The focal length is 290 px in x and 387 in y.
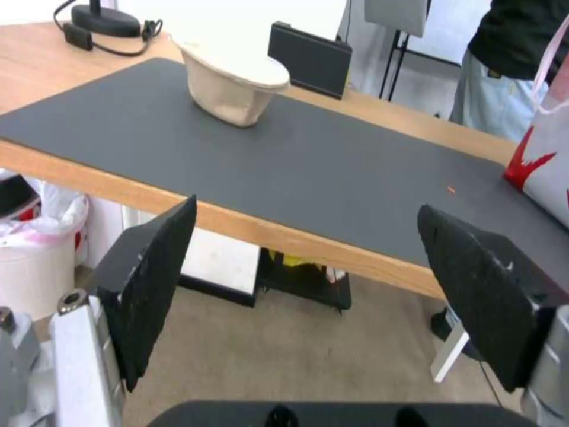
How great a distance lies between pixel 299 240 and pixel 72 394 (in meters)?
0.239

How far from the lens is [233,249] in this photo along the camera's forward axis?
46.31 inches

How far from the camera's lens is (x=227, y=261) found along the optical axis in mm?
1201

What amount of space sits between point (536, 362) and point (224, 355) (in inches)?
42.76

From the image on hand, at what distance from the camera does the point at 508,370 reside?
0.082 metres

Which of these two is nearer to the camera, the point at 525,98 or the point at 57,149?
the point at 57,149

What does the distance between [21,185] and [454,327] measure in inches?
60.81

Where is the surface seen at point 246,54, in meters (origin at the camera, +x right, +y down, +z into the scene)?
(-0.062, -0.206, 0.492)

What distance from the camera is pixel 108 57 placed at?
531 mm

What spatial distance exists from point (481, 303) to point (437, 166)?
47.5cm

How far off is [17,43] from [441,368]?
4.766 feet

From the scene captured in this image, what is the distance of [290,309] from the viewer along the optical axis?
127.3 cm

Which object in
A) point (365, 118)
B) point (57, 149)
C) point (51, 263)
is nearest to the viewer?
point (57, 149)

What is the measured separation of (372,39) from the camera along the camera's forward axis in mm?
2755

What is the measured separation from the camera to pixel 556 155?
43.0cm

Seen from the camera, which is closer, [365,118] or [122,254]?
[122,254]

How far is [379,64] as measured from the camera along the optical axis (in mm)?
2837

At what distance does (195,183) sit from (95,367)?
251 millimetres

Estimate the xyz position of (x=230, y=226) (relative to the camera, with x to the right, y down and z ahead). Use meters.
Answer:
(-0.054, 0.008, 0.292)

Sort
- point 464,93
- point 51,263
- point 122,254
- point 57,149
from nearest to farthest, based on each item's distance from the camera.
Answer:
1. point 122,254
2. point 57,149
3. point 51,263
4. point 464,93

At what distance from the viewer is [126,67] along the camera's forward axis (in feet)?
1.693

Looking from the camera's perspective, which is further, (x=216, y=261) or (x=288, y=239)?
(x=216, y=261)

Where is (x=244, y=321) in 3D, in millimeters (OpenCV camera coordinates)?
(-158, 324, 1180)
